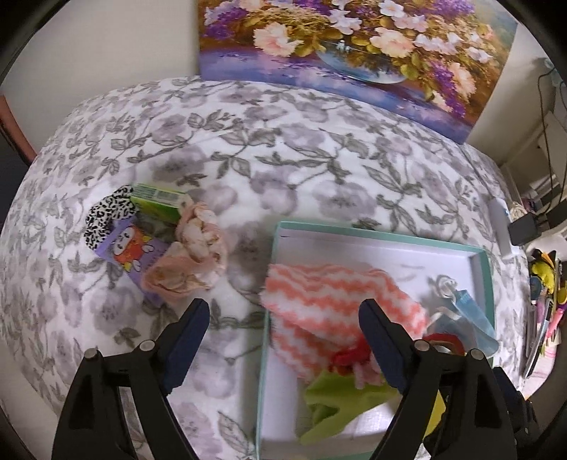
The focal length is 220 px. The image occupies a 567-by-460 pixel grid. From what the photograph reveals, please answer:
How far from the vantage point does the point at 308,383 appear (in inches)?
6.36

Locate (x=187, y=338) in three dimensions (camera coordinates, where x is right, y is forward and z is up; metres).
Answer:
(-0.043, 0.084, -0.043)

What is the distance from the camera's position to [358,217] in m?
0.24

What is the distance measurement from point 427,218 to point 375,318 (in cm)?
22.4

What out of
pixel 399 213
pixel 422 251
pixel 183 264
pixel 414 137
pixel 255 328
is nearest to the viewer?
pixel 183 264

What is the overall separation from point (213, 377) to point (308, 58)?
47.9 cm

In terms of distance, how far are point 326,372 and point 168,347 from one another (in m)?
0.12

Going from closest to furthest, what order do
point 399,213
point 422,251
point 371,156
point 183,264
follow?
1. point 183,264
2. point 422,251
3. point 399,213
4. point 371,156

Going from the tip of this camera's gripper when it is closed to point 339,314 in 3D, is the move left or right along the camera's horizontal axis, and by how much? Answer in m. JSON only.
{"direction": "right", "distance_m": 0.041}

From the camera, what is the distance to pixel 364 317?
107mm

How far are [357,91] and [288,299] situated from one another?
393mm

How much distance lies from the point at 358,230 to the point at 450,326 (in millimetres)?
148

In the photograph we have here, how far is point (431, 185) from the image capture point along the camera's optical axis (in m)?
0.27

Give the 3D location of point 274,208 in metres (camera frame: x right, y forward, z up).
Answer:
(-0.009, 0.232, 0.038)

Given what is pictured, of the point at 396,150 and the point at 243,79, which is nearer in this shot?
the point at 396,150

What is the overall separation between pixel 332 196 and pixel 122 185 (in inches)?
10.72

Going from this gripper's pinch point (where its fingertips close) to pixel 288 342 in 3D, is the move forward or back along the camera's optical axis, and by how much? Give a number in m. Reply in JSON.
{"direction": "forward", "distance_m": 0.031}

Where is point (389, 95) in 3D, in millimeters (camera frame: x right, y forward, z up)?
(203, 305, 281)

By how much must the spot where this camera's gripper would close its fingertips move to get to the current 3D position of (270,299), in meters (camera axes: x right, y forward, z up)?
(-0.008, 0.008, -0.002)

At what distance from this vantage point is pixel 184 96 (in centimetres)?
31.1

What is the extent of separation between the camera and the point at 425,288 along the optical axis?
208mm

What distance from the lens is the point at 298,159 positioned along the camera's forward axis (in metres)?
0.26

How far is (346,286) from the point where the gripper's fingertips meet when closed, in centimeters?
5.9

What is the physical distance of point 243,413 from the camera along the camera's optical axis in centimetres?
15.4

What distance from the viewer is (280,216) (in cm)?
22.9

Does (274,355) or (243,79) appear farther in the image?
(243,79)
